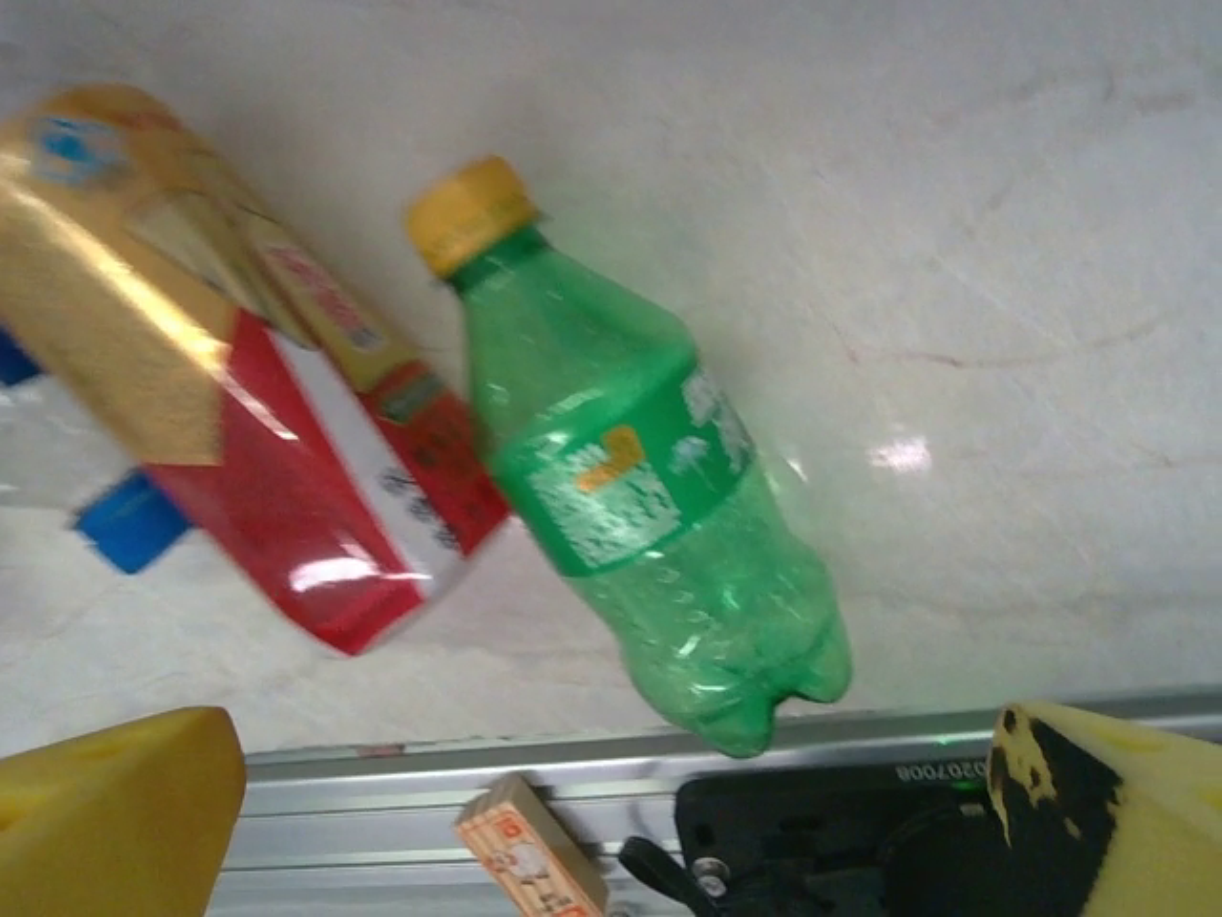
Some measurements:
Operator: Scanning the photo from the right edge inward, does the green plastic bottle @ 640,505 show up later than the red-labelled bottle @ 308,459?
A) no
B) yes
Robot: A) no
Operator: If this image were projected onto a thin screen and watched from in front of the screen, would the red-labelled bottle @ 308,459 appear to the right or left of the green plastic bottle @ 640,505?
A) left
B) right
Robot: A) left
